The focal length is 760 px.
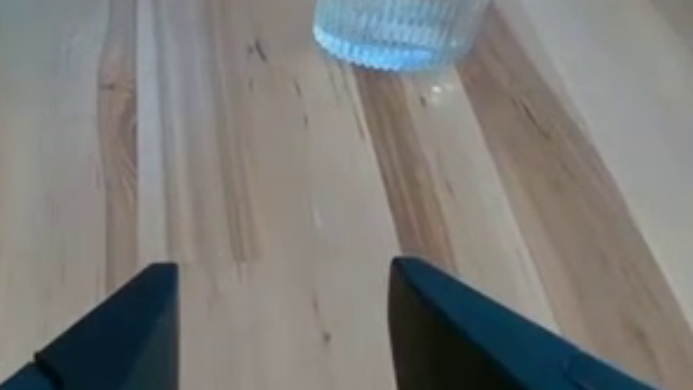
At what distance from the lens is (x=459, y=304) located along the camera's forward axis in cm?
9.2

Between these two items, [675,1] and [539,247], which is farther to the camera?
[675,1]

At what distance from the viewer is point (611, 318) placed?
0.864 ft

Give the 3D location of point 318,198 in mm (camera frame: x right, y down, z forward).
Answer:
(-11, 1, 271)

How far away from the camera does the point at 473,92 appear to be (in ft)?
1.053

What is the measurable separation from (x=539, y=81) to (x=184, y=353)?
0.627 ft

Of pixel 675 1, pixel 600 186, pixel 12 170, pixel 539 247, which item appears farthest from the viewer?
pixel 675 1

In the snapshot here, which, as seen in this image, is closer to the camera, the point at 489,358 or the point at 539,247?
the point at 489,358

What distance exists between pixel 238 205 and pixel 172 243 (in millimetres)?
27

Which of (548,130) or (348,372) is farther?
(548,130)

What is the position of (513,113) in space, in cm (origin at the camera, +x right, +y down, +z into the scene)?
(6.4, -3.2, 31.7)

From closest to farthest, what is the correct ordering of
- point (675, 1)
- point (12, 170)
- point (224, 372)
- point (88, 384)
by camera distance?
point (88, 384) → point (224, 372) → point (12, 170) → point (675, 1)

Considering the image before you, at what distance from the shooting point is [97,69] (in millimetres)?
292

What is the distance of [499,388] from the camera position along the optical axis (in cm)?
7.5

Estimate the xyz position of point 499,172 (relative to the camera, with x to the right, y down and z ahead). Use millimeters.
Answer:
(55, -9, 296)

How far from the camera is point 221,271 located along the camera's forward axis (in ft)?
0.803

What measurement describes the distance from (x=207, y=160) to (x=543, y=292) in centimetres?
12.2

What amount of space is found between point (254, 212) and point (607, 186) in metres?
0.132

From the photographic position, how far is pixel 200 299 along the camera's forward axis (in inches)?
9.33

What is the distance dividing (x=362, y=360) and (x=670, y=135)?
0.168 m

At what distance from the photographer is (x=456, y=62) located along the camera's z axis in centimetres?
33.1

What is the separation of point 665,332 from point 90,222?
0.189 meters

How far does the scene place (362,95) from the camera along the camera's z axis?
1.012 feet
